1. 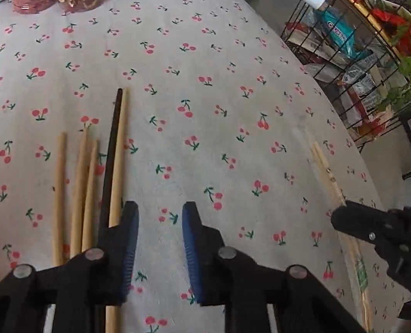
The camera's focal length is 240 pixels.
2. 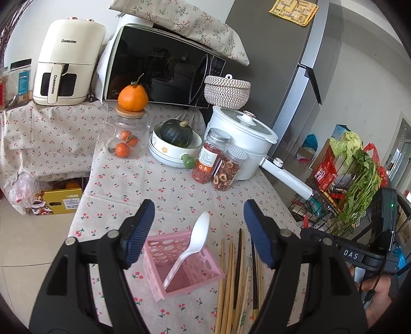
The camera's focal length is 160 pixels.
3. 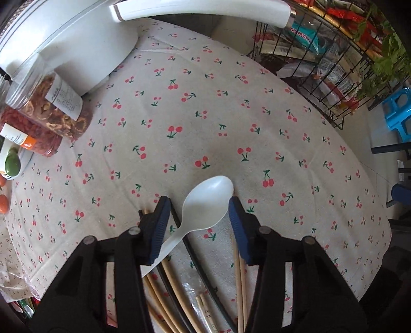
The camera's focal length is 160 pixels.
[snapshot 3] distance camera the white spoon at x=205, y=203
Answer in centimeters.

13.3 cm.

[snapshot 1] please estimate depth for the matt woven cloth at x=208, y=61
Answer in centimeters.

22.2 cm.

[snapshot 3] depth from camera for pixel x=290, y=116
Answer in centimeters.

16.0 cm.

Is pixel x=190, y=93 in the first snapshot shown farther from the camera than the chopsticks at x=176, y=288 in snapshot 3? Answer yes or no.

Yes.

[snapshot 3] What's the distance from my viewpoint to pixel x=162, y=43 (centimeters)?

20.2 cm.

